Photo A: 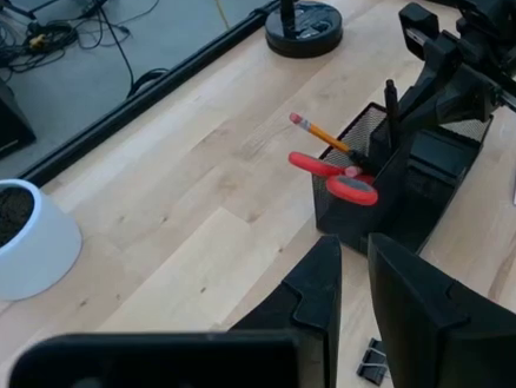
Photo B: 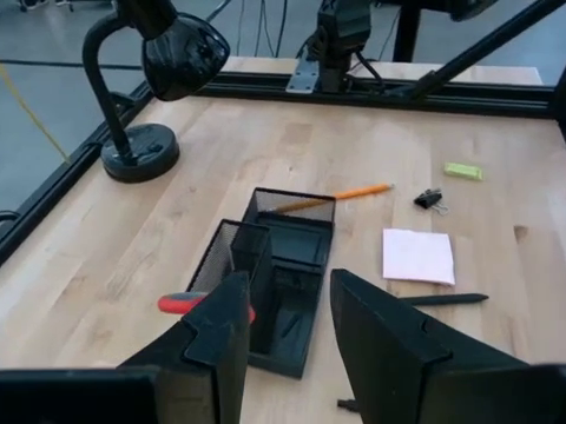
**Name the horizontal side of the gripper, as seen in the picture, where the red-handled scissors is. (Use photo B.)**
left

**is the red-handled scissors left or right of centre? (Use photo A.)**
right

